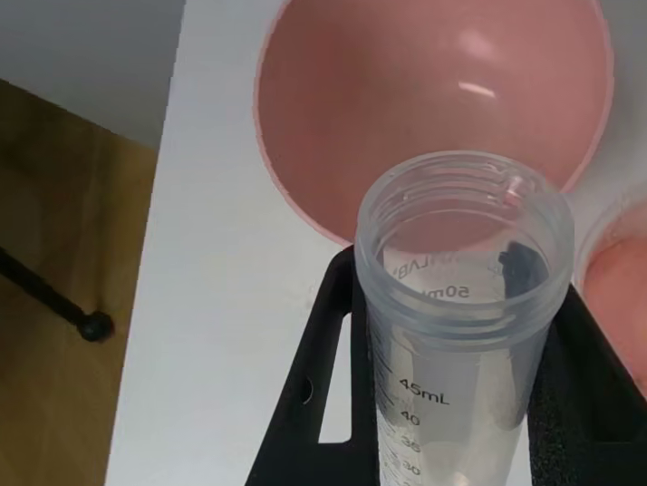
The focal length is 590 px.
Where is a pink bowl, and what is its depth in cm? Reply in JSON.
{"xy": [364, 78], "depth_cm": 30.4}
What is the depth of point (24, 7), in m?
0.527
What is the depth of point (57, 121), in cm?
140.0
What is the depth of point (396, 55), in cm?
30.5
